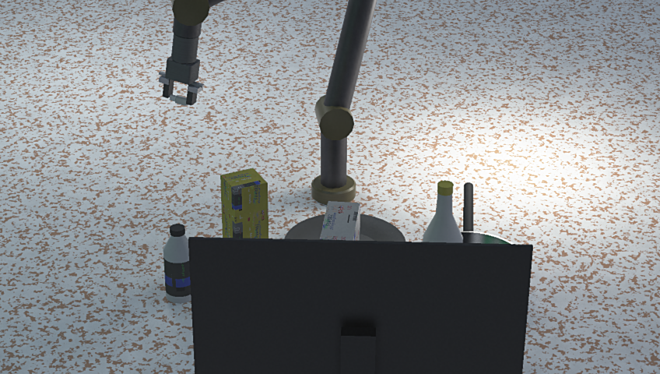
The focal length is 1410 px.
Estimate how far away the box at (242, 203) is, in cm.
297.3
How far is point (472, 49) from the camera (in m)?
3.956
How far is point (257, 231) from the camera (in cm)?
286.4
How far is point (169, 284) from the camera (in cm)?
278.7
